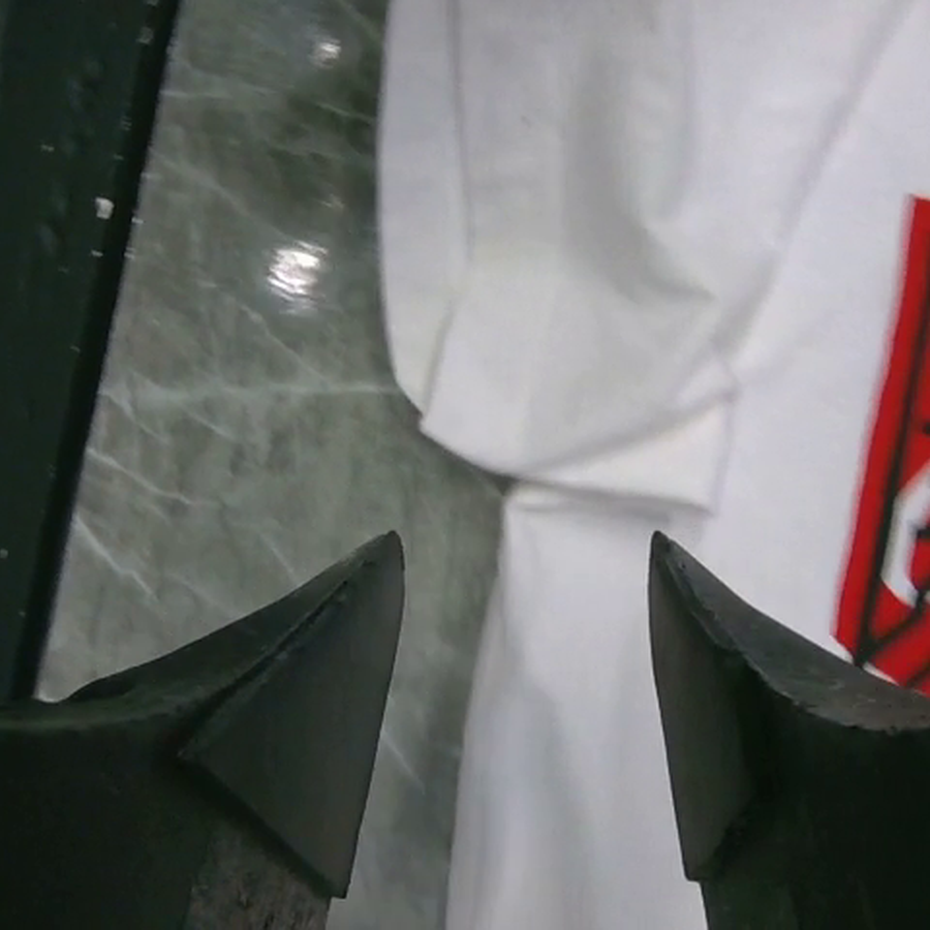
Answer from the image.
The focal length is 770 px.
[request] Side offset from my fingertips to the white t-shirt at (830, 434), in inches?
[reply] 3.9in to the right, approximately.
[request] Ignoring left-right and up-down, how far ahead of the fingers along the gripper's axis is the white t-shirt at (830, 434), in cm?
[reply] 9.0cm more.
